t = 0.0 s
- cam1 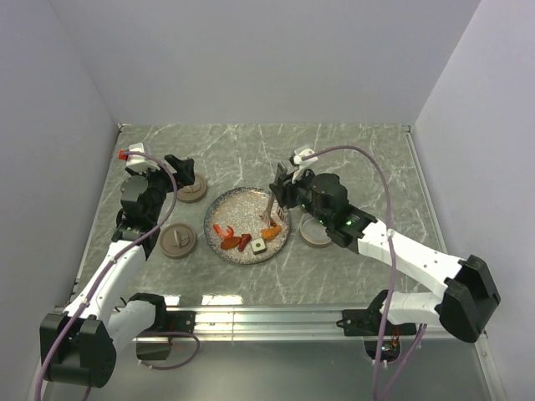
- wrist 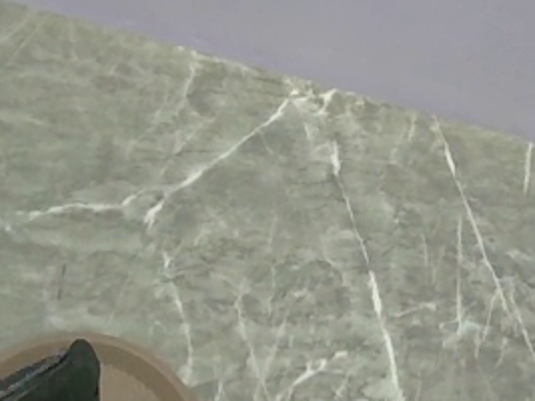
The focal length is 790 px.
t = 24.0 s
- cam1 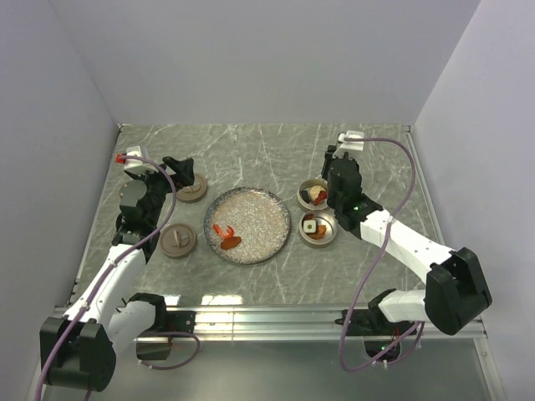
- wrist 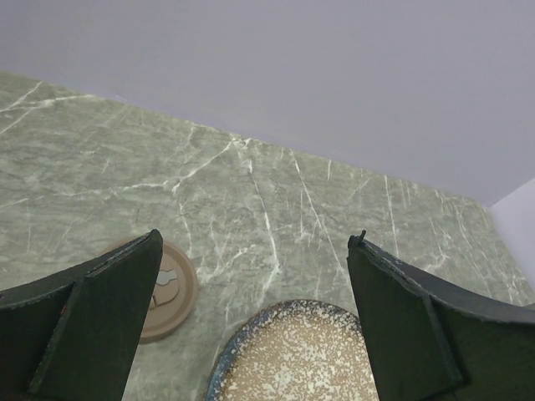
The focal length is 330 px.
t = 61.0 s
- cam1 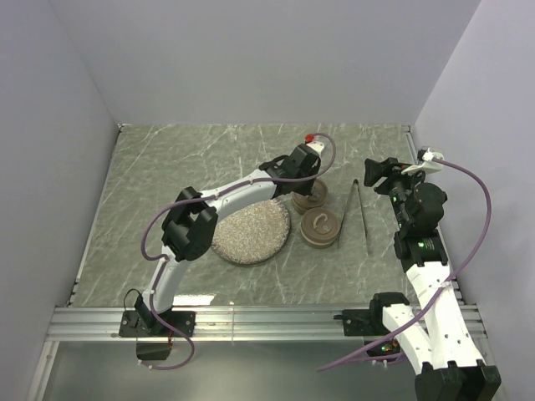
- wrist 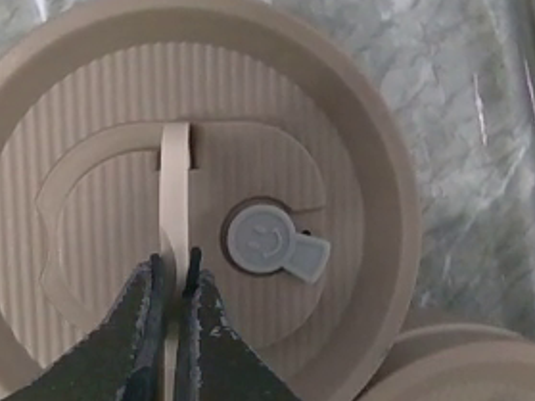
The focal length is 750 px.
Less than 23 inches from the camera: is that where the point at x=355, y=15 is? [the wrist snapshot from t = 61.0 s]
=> yes
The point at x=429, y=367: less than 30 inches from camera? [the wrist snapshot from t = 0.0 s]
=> yes
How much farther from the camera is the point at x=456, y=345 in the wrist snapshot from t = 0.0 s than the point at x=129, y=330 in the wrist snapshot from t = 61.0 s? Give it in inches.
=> 14.8 inches
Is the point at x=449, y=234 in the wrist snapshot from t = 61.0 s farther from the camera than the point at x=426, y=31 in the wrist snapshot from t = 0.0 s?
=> no
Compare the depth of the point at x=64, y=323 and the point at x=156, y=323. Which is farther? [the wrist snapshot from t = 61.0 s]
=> the point at x=64, y=323
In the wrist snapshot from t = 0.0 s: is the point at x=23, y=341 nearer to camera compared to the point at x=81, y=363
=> no
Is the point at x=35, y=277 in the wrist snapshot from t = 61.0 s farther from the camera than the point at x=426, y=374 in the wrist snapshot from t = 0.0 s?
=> no
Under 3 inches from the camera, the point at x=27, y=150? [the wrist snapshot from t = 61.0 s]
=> no
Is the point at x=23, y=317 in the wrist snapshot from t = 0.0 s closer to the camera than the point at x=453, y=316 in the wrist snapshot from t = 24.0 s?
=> no
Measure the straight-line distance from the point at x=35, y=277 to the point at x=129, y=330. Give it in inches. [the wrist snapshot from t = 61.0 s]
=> 2.9 inches
